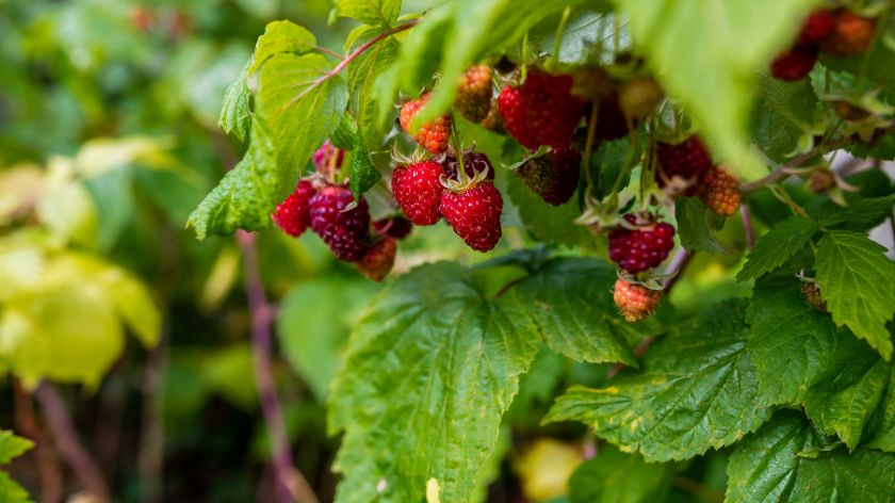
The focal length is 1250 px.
Is the width of the ripe red raspberry at (x=541, y=111) above 4.5cm? (Y/N) Answer: N
Q: distance between the green leaf at (x=677, y=393) and the ripe red raspberry at (x=541, y=111)? Use a full sentence. Answer: Taking depth into account, the green leaf at (x=677, y=393) and the ripe red raspberry at (x=541, y=111) are 10.3cm apart.
